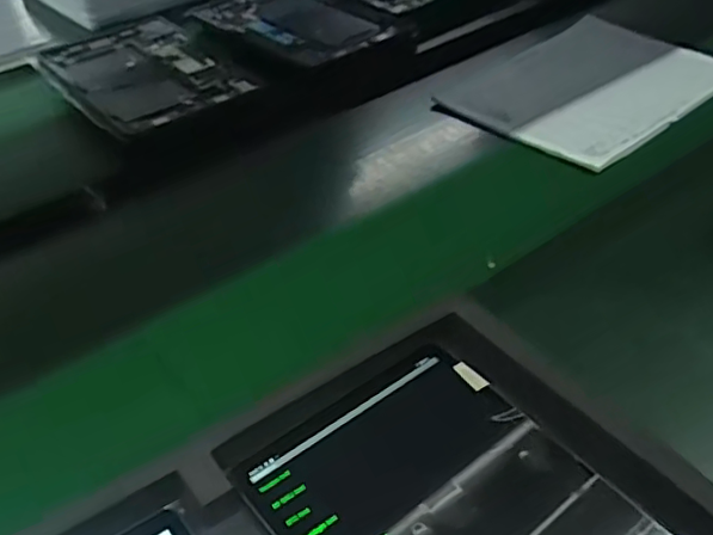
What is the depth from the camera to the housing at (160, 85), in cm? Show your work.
Edge pixels: (35, 61), (259, 88)
Real size across the line of sight ≈ 24.9 cm
Size in the image = √((259 − 35)² + (88 − 61)²) = 226 px
Focal length ≈ 710 px
Depth = focal length × real size ÷ size in the image = 710 × 24.9 ÷ 226 = 78.2 cm
